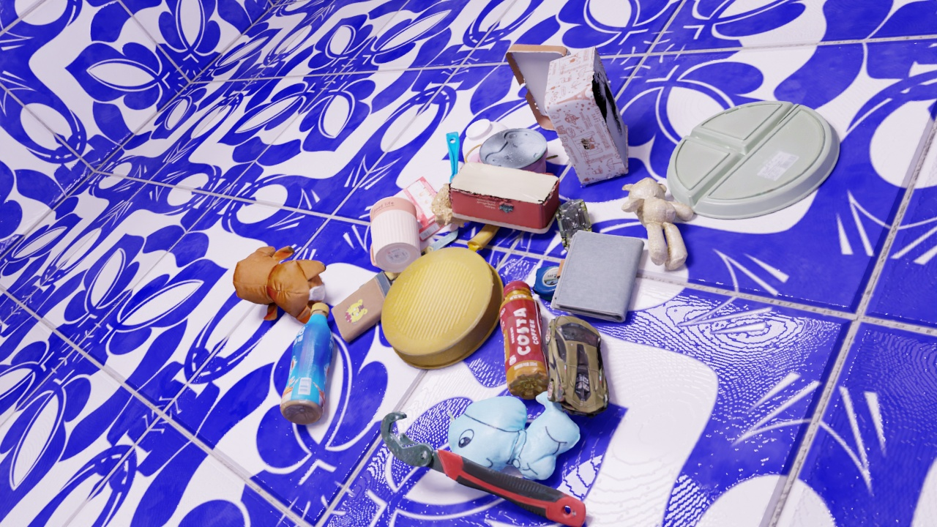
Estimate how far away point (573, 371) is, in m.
0.80
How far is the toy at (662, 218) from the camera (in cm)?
92.8
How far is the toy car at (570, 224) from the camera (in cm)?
100.7
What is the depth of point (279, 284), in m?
1.16
